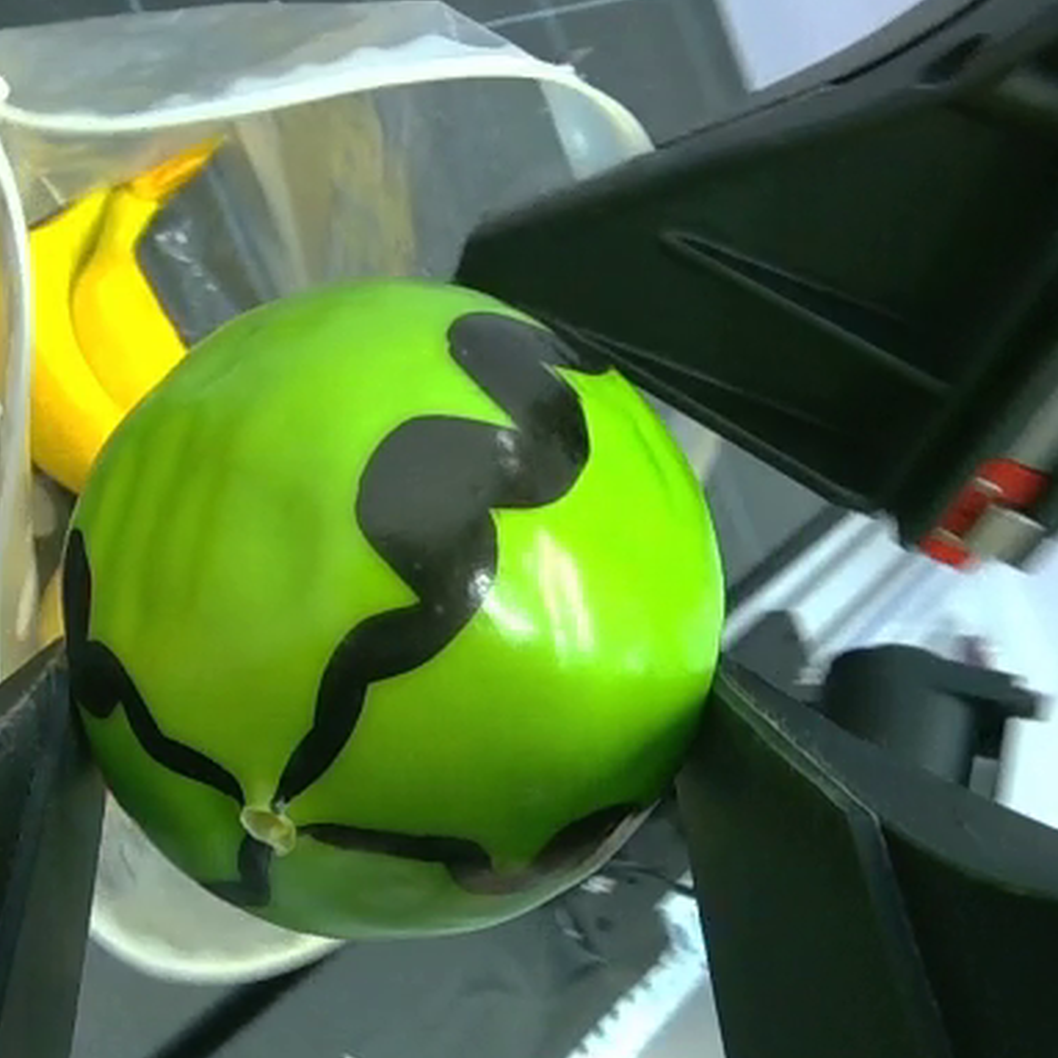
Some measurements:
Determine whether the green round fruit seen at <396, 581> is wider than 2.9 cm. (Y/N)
Y
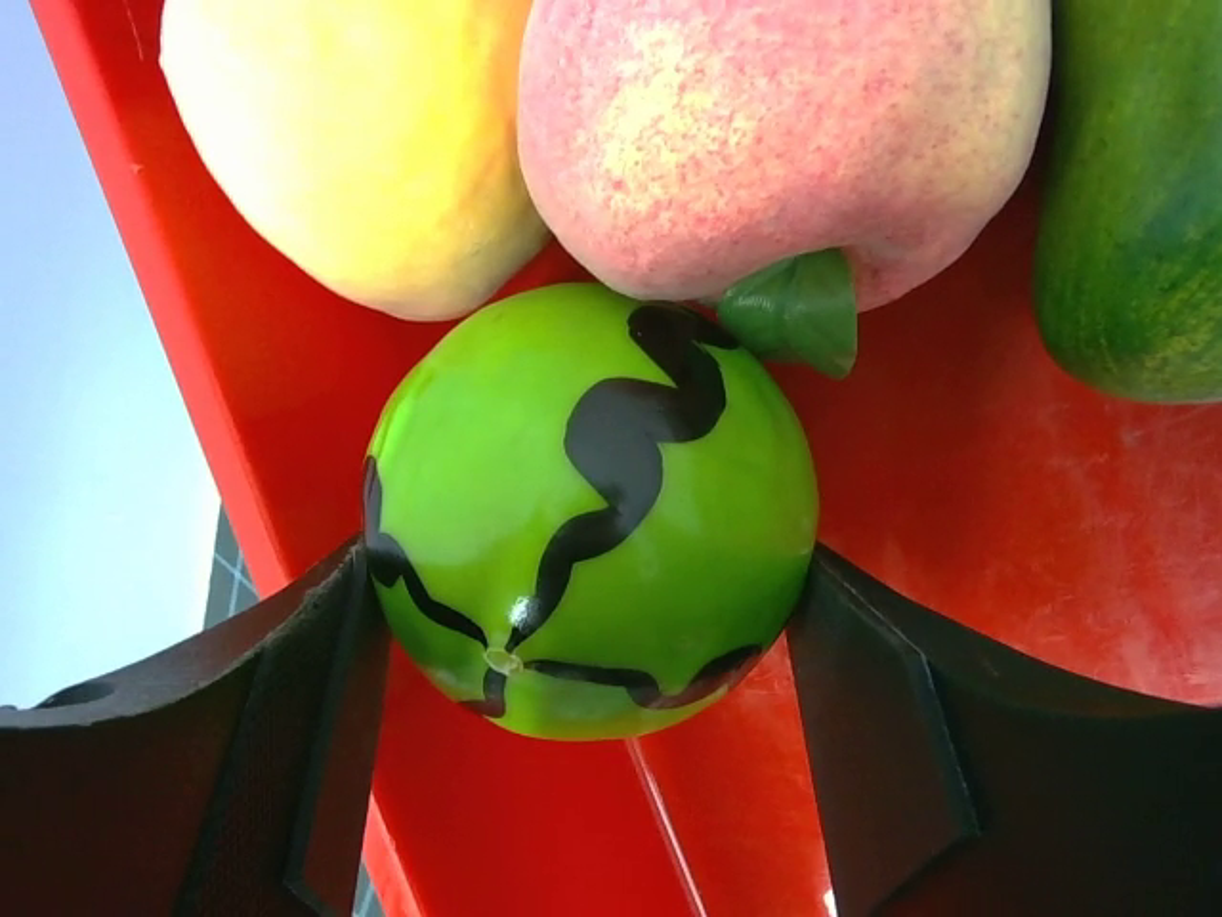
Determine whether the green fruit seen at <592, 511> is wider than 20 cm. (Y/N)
N
